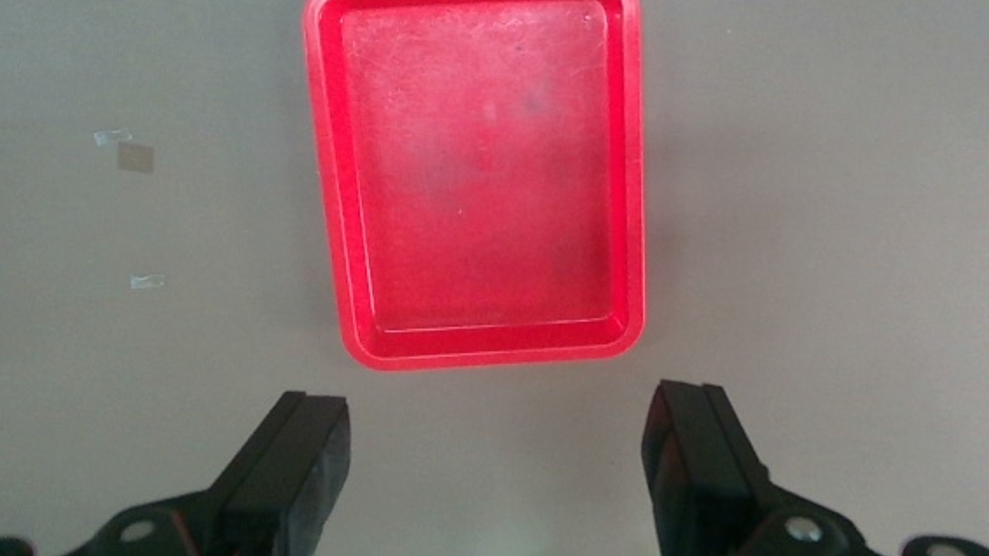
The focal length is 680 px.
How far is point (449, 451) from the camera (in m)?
0.647
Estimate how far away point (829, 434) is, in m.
0.656
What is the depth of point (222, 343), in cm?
61.4
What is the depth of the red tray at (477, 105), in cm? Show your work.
True span ~ 26.4 cm
Edge pixels: (322, 175), (641, 160)
Span in pixels = sqrt((641 - 322)**2 + (175 - 160)**2) = 319 px
Depth = focal length * true span / span in pixels = 680 * 26.4 / 319 = 56.3 cm
